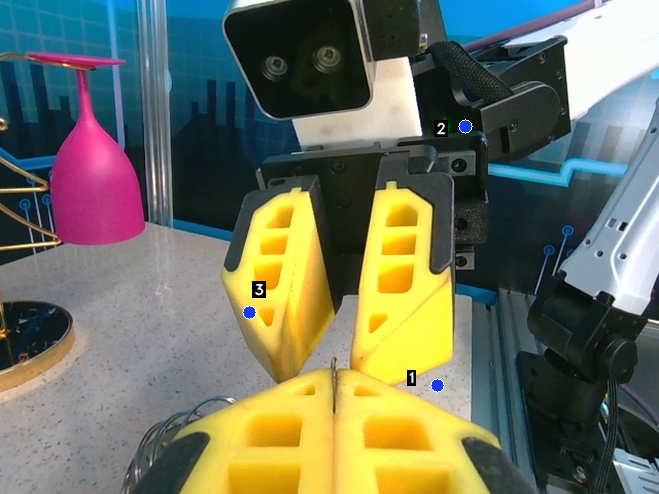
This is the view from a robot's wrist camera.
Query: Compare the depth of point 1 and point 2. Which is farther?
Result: point 1
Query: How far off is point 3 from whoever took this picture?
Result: 0.118 m
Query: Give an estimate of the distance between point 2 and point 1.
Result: 0.328 m
